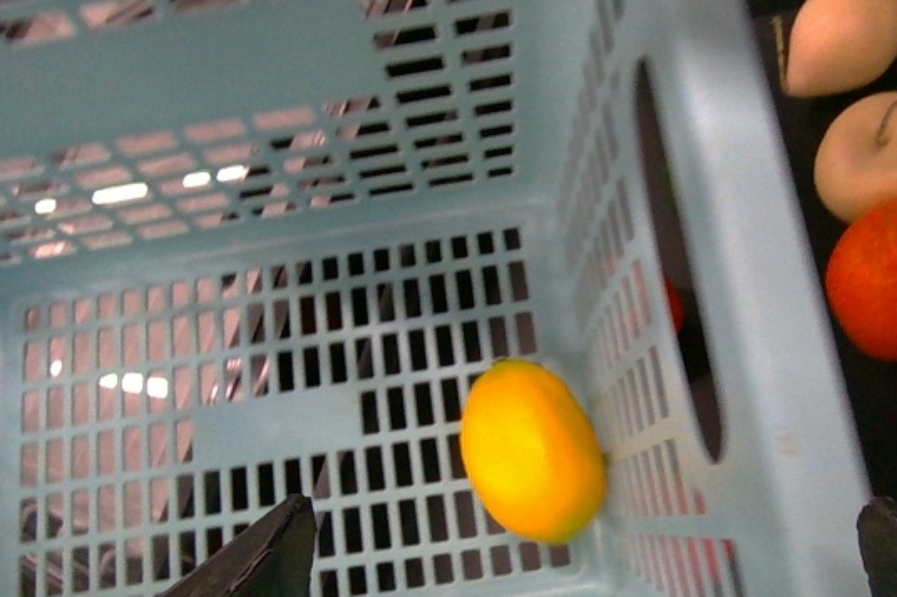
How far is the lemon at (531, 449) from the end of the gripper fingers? The separation between the fingertips and the lemon at (531, 449) measures 182 millimeters.
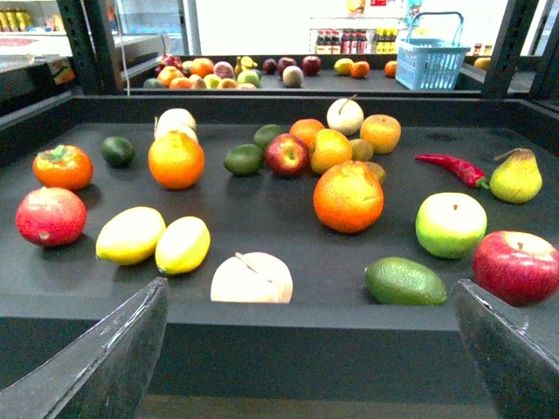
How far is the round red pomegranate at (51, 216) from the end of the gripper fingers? The separation between the fingertips and the round red pomegranate at (51, 216) measures 443 millimeters.
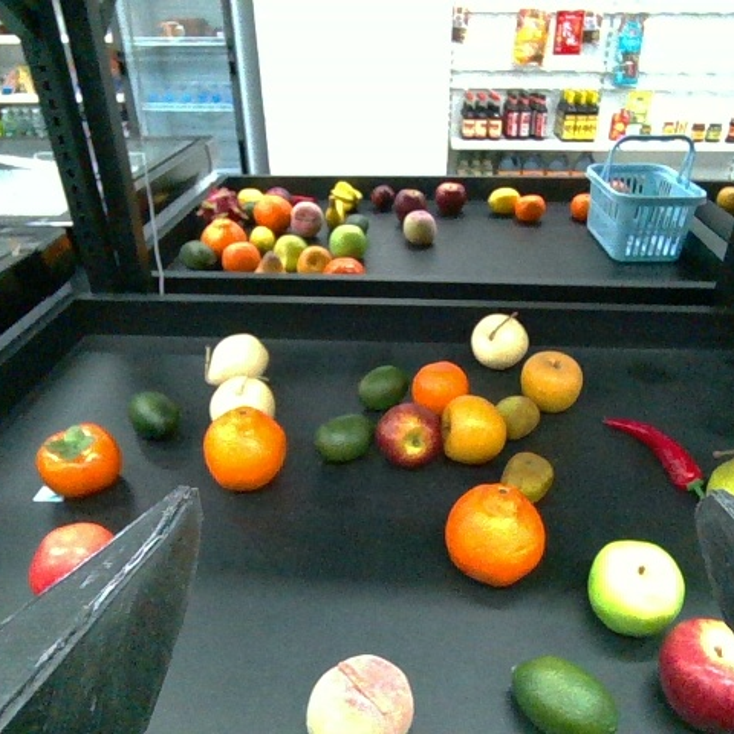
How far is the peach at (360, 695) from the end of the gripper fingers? The separation between the fingertips and the peach at (360, 695) measures 407 millimeters.
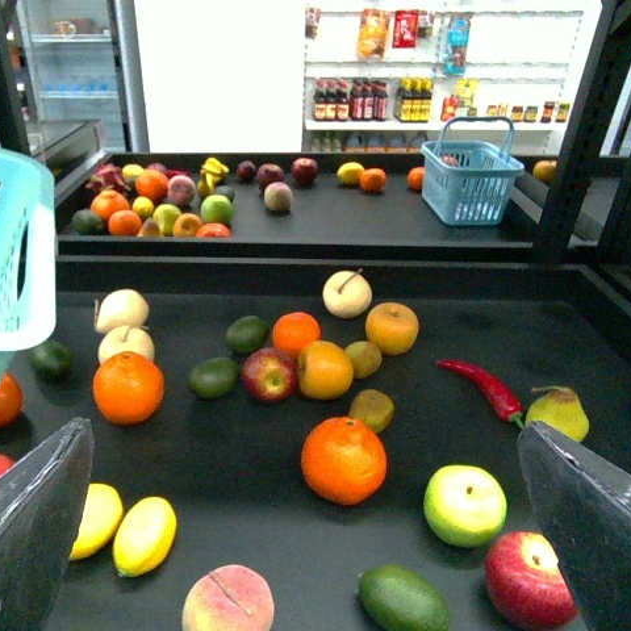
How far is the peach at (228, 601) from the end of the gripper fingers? The separation between the fingertips and the peach at (228, 601) measures 406 millimeters.
